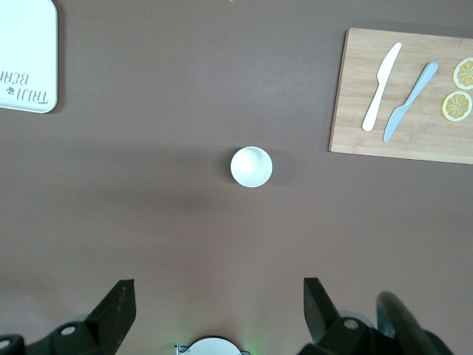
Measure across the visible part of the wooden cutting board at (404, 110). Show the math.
Real size ≈ 24.1 cm
Opposite edges: (400, 157), (411, 33)
Apparent size = sqrt((411 - 400)^2 + (157 - 33)^2) = 124 px
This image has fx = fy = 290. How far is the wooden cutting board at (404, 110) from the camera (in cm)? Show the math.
Distance = focal length * real size / apparent size = 290 * 24.1 / 124 = 56.4 cm
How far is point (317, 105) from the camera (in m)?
0.583
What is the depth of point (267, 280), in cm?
67.1
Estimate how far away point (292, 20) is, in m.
0.548
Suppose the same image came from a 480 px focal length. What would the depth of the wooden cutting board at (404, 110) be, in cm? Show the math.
Distance = focal length * real size / apparent size = 480 * 24.1 / 124 = 93.3 cm
